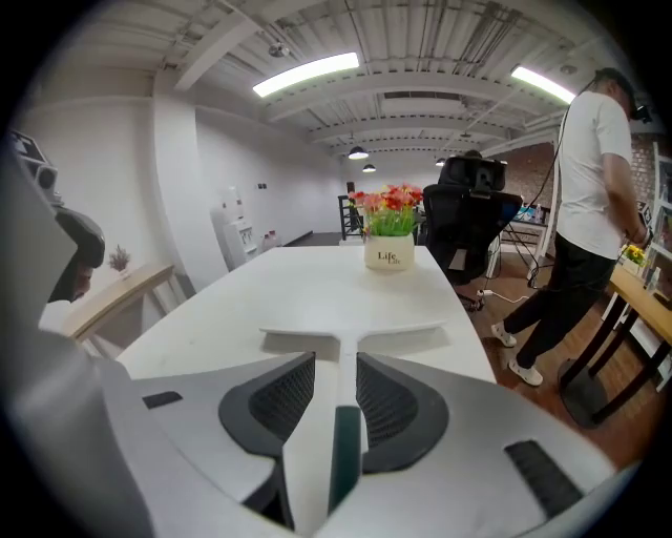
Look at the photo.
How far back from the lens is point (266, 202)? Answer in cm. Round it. 266
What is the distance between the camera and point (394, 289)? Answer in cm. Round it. 28
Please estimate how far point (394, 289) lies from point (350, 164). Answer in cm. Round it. 623
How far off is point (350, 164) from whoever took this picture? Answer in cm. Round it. 514
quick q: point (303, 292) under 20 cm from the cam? nope
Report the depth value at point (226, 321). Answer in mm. 248
